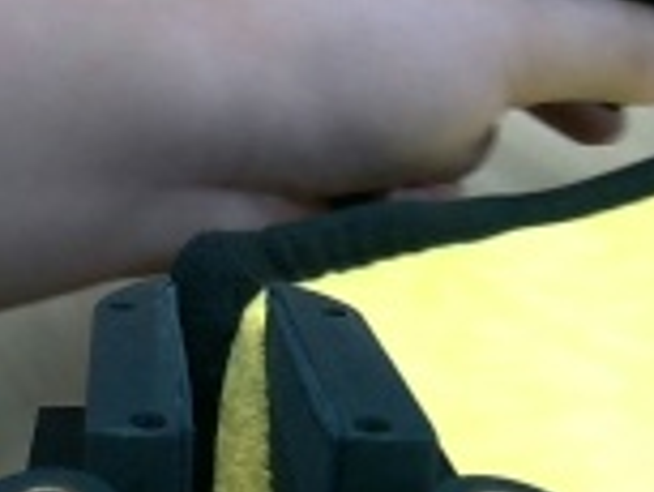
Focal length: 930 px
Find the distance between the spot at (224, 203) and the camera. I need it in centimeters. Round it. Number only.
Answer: 18
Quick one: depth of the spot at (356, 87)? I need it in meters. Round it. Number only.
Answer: 0.18
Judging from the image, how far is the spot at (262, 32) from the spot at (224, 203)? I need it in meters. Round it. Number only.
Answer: 0.03
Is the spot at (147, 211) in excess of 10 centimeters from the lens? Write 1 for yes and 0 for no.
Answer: 1
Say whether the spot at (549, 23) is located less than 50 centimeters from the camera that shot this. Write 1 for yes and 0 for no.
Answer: 1
